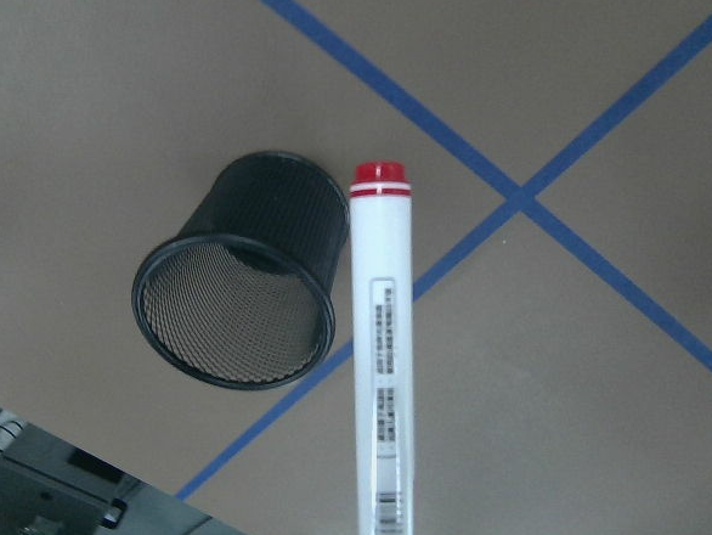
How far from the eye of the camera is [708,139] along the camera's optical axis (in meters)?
0.298

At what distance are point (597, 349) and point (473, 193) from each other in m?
0.156

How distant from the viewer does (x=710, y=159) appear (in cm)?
30.5

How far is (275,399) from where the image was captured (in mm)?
430

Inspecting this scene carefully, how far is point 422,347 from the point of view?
40.6 cm

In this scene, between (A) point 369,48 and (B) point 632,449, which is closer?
(A) point 369,48

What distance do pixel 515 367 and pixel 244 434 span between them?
0.221 metres

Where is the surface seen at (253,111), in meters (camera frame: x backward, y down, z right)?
(-0.309, -0.085, -0.056)

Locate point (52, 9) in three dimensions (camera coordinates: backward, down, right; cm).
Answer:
(-28.6, -13.2, -15.4)

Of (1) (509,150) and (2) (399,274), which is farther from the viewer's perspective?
(1) (509,150)

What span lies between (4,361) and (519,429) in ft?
1.385

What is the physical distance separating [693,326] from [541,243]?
125mm

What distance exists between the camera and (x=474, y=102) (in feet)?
0.975

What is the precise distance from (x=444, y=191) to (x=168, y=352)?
0.176m

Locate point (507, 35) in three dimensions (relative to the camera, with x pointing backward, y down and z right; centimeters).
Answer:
(-27.7, -11.2, 7.3)

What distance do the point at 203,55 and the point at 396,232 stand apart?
21.4 cm

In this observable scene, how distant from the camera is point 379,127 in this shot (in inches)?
12.18

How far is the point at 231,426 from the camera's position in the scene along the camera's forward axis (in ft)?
1.502

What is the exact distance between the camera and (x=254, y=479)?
479mm

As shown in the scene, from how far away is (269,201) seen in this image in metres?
0.262

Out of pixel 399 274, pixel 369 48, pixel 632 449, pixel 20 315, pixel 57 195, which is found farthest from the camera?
pixel 632 449

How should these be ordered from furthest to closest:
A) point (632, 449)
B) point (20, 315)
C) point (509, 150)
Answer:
1. point (632, 449)
2. point (20, 315)
3. point (509, 150)

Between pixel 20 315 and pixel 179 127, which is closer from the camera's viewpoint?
pixel 179 127
